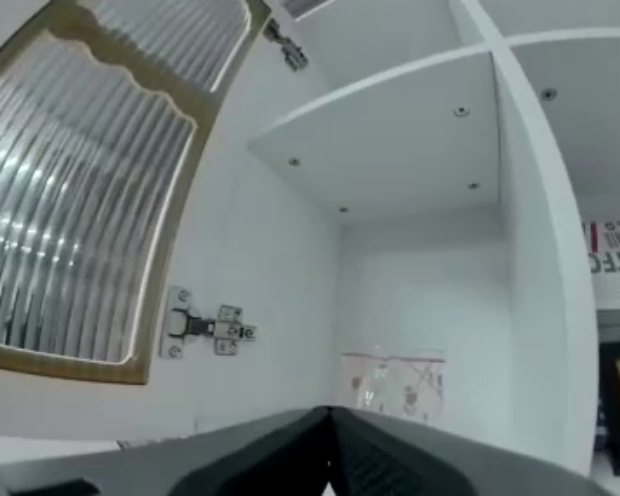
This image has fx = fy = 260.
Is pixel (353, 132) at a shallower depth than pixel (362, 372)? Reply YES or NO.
YES.
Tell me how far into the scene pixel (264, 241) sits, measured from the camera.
31.7 cm.
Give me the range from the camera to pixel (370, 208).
41.5 cm.
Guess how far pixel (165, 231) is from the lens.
21.9 cm.
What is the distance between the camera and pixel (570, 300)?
8.8 cm.
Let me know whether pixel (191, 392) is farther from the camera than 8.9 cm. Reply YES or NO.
YES.
